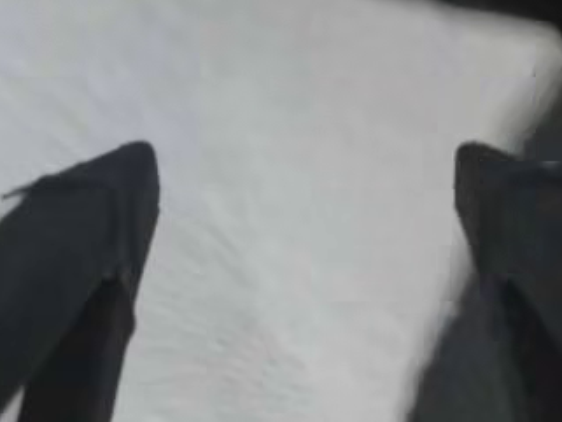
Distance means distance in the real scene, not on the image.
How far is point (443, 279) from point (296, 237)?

Around 3.5 cm.

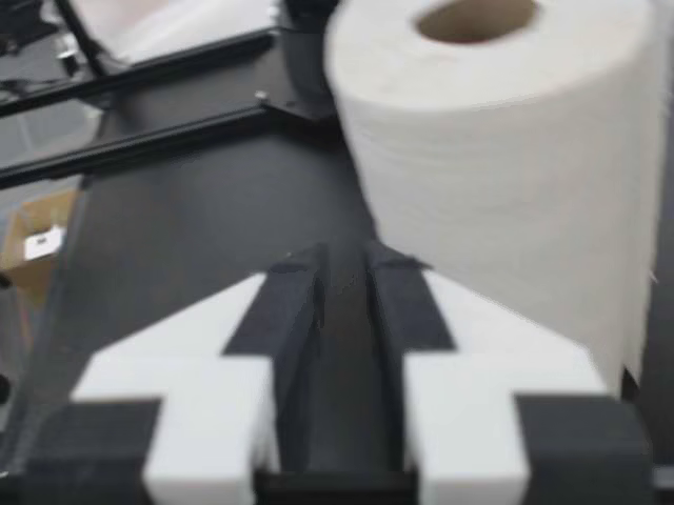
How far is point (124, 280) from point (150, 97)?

Around 34.9 cm.

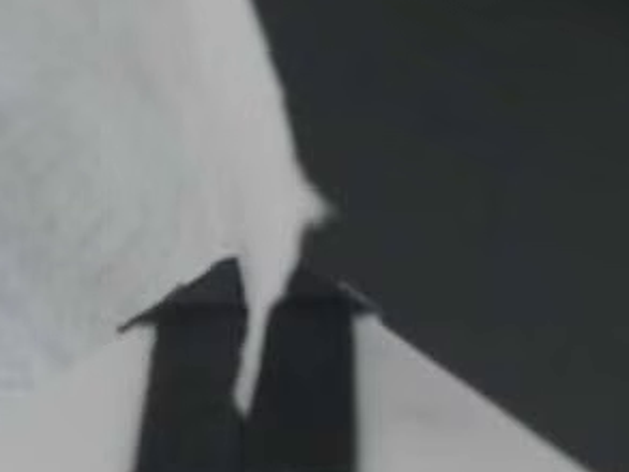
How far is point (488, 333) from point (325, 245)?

Around 3.2 cm.

